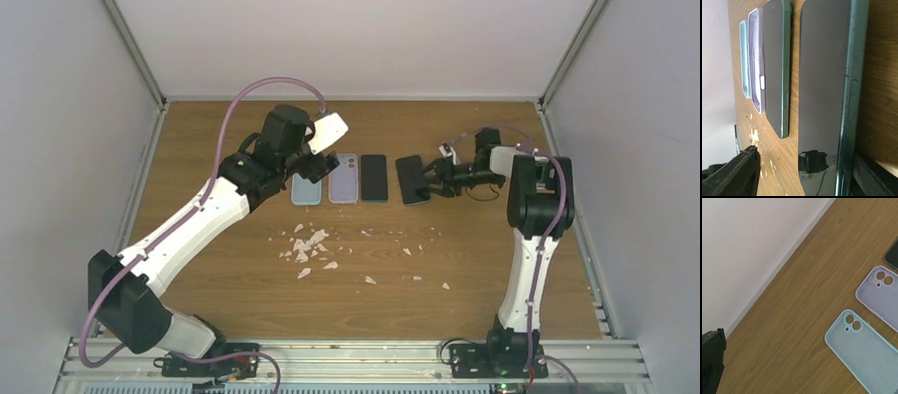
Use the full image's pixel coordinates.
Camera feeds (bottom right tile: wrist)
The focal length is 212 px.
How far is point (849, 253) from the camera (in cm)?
43.8
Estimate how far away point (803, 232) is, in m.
0.556
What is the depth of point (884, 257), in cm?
39.4
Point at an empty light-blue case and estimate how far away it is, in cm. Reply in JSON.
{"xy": [869, 353], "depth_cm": 33.9}
